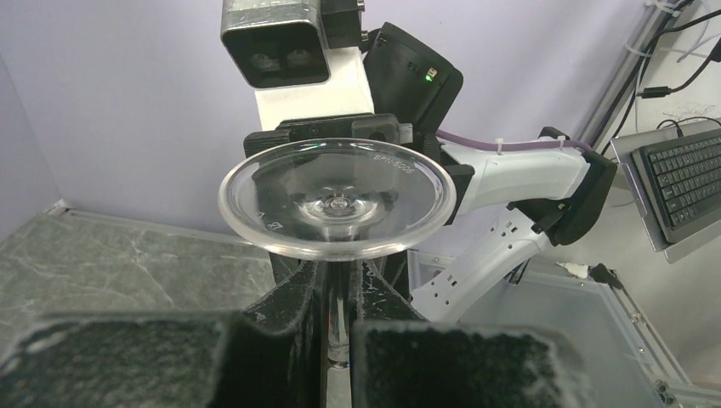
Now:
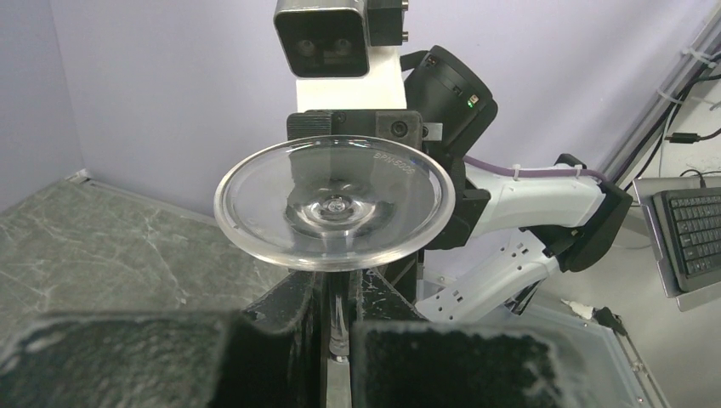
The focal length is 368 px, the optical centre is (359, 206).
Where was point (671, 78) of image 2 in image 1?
[637, 32]
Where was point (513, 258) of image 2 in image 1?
[503, 237]
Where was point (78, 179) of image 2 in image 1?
[57, 211]
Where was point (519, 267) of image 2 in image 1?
[509, 246]
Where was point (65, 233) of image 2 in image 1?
[52, 268]
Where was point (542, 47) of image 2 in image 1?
[505, 16]
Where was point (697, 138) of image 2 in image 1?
[668, 90]
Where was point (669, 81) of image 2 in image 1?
[636, 35]
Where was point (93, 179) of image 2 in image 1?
[72, 209]
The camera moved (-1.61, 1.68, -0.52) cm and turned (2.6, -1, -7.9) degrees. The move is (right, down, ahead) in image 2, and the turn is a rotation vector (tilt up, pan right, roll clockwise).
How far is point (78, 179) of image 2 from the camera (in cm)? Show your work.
Match in image 1: (57, 211)
Lens distortion: small
With the camera's turn undone = (57, 211) rotated by (-2.6, 1, 7.9) degrees = (69, 187)
Shift in x = 69 − 78 = -9 px, too small to triangulate
Depth by eye ≈ 78.8 cm
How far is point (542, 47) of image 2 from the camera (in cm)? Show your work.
Match in image 1: (505, 16)
Lens distortion: small
With the camera's turn undone = (505, 16) rotated by (-2.6, 1, 7.9) degrees = (533, 57)
Shift in y = 57 − 47 = 10 px
Pixels from centre = 57 − 206 = -149 px
Depth = (focal length × move down − pixels from centre × move ahead) ÷ shift = (368 × 1.68 − (-149) × (-0.52)) ÷ 10 = (618.24 − 77.48) ÷ 10 = 540.76 ÷ 10 = 54.1 cm
